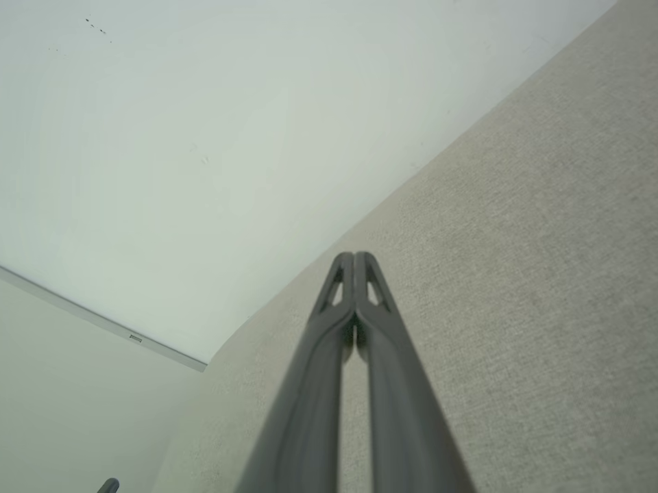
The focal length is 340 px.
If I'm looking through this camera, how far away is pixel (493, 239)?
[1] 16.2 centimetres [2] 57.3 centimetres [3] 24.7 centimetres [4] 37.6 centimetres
3
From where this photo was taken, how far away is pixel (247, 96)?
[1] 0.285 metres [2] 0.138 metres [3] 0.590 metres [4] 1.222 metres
3
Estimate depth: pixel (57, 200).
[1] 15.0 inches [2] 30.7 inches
2
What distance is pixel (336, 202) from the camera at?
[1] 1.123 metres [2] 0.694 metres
2
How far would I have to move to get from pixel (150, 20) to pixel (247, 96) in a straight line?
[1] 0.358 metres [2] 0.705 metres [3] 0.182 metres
3
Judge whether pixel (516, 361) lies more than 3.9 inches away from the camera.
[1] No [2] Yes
2
